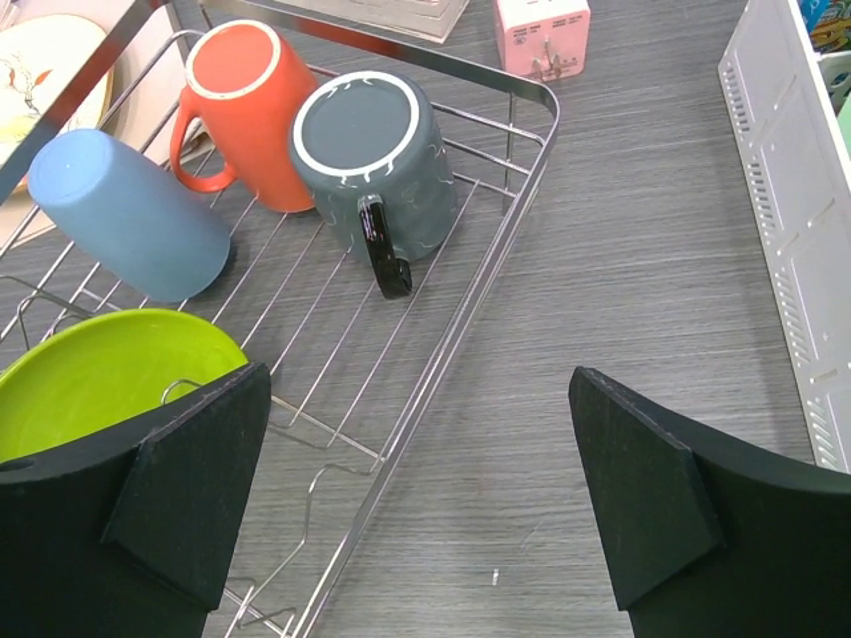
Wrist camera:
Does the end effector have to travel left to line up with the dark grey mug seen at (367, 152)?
Yes.
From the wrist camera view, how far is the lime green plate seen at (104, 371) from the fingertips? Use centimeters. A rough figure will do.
19
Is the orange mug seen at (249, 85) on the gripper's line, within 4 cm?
No.
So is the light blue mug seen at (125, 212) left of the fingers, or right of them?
left
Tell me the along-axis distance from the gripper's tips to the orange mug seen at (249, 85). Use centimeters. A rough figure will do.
20
